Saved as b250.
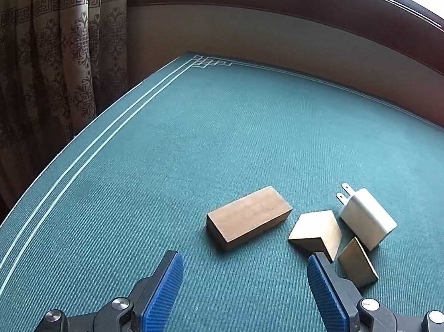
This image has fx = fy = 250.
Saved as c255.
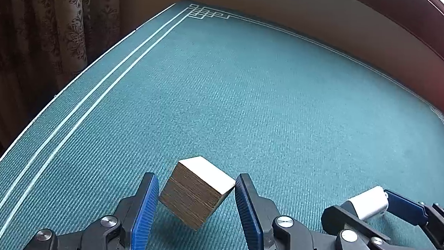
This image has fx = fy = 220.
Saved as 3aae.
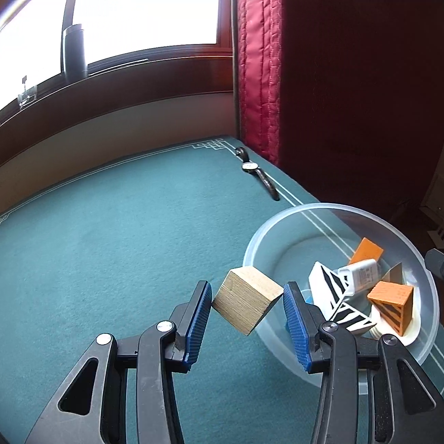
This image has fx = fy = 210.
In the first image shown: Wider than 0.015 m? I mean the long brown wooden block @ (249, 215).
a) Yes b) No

a

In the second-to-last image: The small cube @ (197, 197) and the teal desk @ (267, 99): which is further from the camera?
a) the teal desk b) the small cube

a

